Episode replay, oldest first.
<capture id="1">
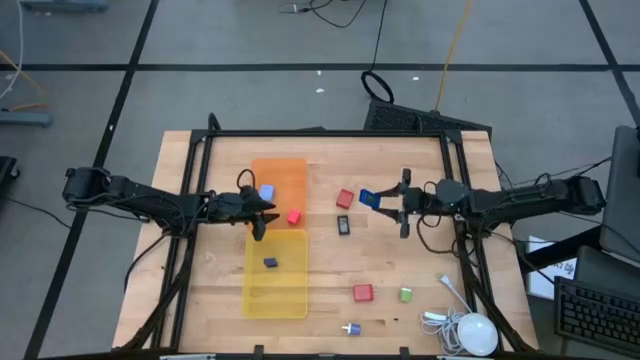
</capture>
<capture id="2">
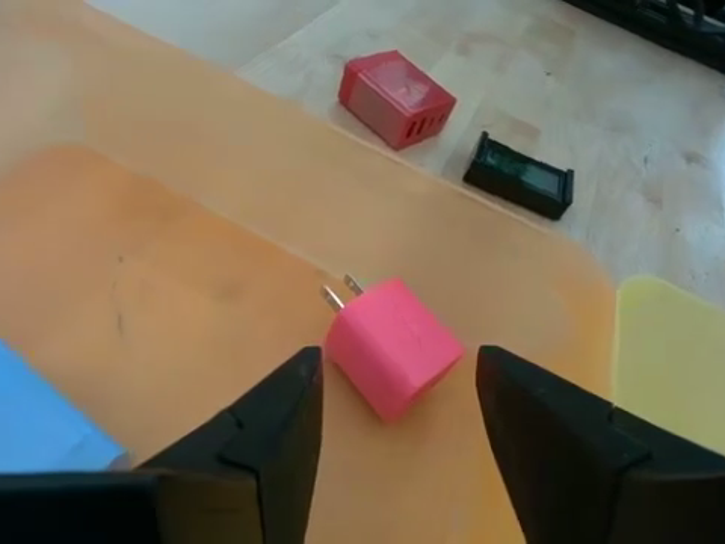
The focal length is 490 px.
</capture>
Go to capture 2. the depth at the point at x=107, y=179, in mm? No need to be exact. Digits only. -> 226
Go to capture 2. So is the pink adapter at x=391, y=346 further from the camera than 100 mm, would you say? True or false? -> True
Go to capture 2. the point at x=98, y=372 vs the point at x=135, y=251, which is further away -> point at x=135, y=251
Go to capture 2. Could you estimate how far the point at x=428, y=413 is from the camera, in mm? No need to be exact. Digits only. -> 194
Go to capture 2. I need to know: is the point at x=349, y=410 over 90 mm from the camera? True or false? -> True
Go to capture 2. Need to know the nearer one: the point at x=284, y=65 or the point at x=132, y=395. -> point at x=132, y=395
